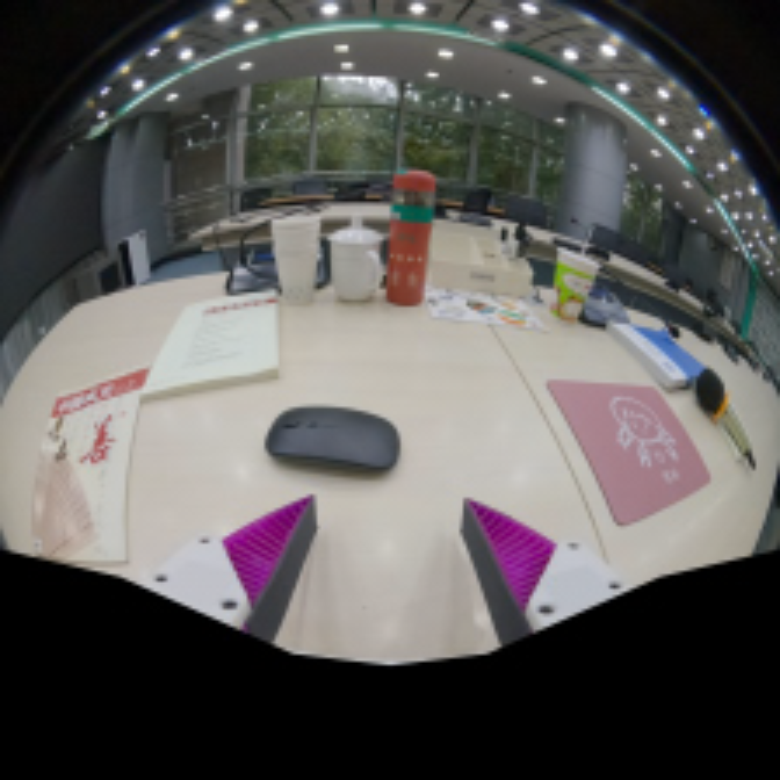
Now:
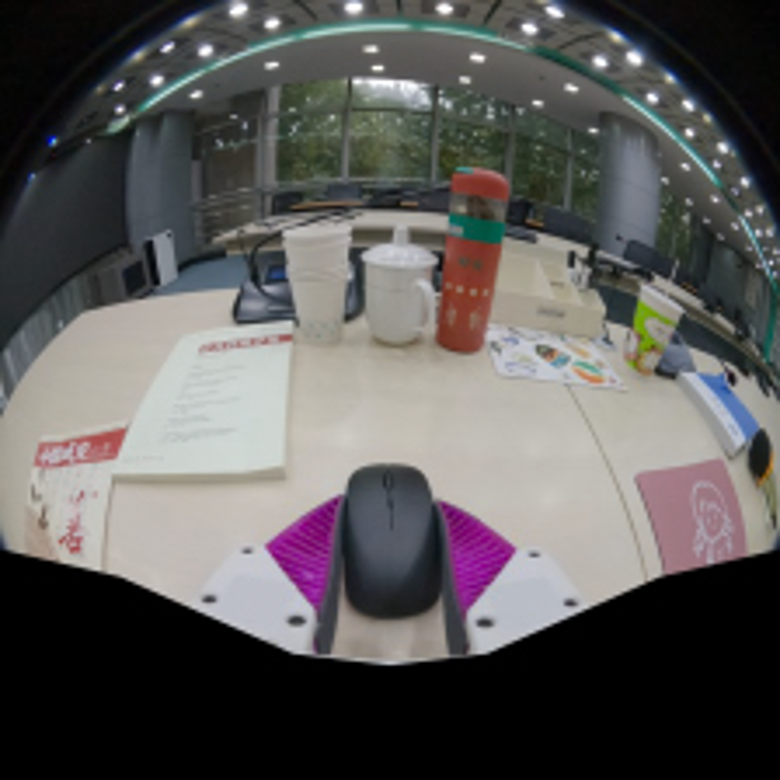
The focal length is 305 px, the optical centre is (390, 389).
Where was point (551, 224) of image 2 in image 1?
[513, 211]
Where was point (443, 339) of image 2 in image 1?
[391, 297]
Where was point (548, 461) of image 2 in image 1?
[466, 367]
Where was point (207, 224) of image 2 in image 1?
[176, 224]
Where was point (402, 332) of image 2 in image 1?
[359, 291]
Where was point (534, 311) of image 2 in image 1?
[468, 276]
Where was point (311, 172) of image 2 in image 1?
[278, 167]
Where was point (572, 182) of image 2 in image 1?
[537, 171]
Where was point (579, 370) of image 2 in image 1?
[503, 316]
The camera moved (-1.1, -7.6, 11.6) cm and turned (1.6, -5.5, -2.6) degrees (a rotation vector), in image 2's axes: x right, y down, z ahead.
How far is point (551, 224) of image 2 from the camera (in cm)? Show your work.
Match in image 1: (513, 211)
Lens distortion: too large to triangulate
Estimated depth ~ 252.5 cm
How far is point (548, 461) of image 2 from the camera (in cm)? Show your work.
Match in image 1: (466, 367)
Lens distortion: too large to triangulate
Estimated depth ~ 23.9 cm
